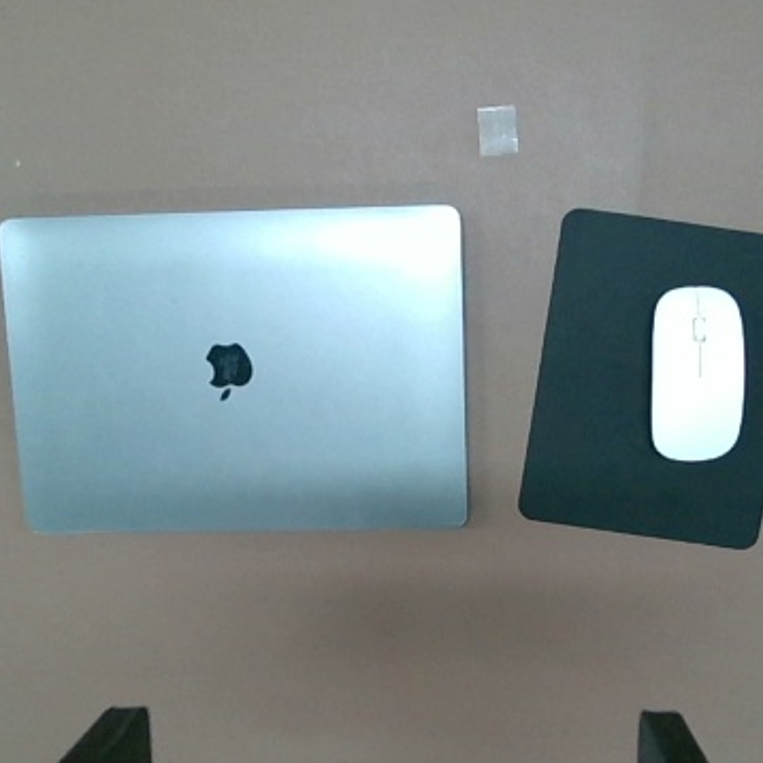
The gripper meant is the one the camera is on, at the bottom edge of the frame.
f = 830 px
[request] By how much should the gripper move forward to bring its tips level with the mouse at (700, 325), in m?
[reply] 0.36 metres
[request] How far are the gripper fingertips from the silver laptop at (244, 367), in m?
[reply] 0.41 metres
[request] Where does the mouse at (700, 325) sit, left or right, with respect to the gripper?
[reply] right
